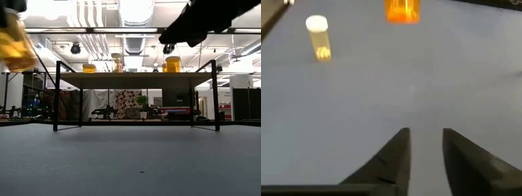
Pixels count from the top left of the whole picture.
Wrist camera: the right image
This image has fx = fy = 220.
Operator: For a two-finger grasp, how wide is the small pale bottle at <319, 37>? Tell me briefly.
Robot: Somewhere near 2.5 centimetres.
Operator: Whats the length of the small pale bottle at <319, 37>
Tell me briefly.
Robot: Approximately 6.5 centimetres.
